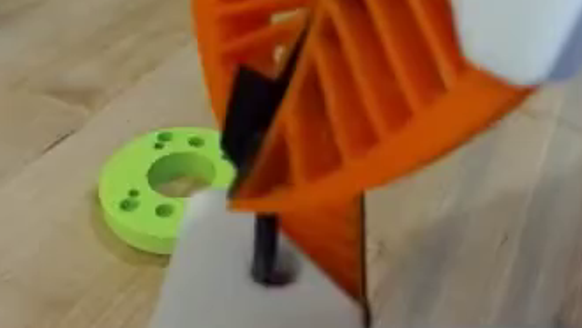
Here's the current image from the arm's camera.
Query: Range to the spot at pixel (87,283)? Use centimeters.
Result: 34.2 centimeters
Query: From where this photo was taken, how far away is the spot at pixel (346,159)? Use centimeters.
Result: 12.6 centimeters
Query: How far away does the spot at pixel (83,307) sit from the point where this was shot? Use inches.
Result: 13.1 inches
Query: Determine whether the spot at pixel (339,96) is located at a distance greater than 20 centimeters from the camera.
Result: No
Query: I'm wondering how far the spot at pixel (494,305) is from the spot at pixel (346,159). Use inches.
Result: 9.7 inches
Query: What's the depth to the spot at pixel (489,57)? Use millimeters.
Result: 103 millimeters
